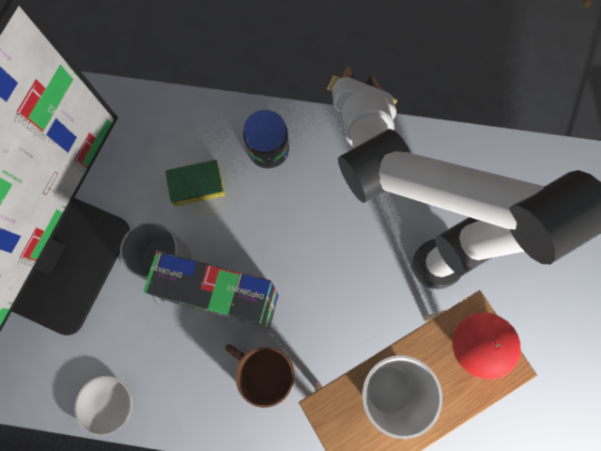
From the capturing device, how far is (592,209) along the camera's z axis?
0.46 metres

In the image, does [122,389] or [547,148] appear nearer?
[122,389]

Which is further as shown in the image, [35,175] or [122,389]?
[122,389]

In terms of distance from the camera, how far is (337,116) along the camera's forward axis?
975 mm

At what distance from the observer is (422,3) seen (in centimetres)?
198.1

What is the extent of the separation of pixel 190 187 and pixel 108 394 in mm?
370

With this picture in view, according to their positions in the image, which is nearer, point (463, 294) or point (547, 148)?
point (463, 294)

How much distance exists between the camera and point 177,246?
0.82 metres

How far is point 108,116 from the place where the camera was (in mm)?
860

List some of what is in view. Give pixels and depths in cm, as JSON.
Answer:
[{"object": "mug", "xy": [263, 375], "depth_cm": 86.6}, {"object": "cup", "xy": [402, 396], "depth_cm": 63.6}]

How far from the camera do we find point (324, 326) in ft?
2.91

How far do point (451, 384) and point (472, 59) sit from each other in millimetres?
1580

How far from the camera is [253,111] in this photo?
38.56 inches

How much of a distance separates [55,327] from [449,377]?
642 mm

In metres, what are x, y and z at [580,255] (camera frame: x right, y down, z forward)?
(0.489, 0.052, 0.911)

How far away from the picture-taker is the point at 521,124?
186.4 centimetres

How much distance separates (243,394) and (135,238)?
303mm

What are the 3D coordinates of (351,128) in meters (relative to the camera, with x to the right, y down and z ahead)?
(0.065, -0.124, 0.668)
